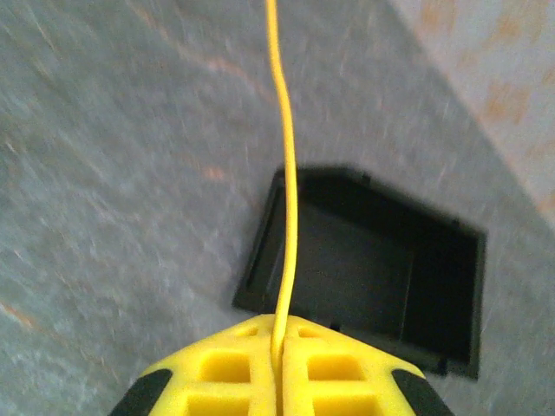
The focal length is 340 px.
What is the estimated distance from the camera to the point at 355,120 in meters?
0.370

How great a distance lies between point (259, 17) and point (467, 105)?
0.292 metres

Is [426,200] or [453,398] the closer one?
[453,398]

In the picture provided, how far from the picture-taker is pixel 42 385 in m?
0.218

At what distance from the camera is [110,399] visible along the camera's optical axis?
0.229 m

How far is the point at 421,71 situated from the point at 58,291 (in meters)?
0.453

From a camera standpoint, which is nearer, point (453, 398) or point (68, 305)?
point (68, 305)

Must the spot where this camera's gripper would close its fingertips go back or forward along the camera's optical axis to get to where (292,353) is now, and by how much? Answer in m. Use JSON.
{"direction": "back", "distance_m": 0.023}

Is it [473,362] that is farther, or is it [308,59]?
[308,59]

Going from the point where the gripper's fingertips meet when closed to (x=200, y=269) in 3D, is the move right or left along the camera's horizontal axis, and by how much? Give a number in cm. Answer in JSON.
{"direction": "left", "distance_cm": 6.5}

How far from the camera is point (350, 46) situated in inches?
15.63

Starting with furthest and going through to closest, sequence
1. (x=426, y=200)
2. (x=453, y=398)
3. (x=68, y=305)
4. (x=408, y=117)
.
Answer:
(x=408, y=117) > (x=426, y=200) > (x=453, y=398) > (x=68, y=305)

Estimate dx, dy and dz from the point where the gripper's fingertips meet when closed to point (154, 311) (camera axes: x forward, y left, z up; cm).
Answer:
(15.9, 9.5, -4.4)

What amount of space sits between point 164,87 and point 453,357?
328mm

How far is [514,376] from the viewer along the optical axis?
1.168ft

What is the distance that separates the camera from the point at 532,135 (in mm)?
410

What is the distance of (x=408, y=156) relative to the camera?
383 mm

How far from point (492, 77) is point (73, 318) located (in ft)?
1.636

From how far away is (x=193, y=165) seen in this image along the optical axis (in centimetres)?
29.2

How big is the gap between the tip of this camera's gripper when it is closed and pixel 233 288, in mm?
191

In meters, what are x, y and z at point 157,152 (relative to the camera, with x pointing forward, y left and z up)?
(0.284, 0.104, 0.044)

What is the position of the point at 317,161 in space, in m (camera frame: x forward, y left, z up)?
(0.338, -0.037, 0.043)

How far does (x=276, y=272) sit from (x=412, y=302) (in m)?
0.154

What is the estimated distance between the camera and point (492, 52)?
0.397 meters

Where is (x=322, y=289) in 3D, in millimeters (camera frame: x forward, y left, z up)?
(301, -36, -75)

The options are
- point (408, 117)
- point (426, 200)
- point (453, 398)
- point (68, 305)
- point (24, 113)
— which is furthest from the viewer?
point (408, 117)
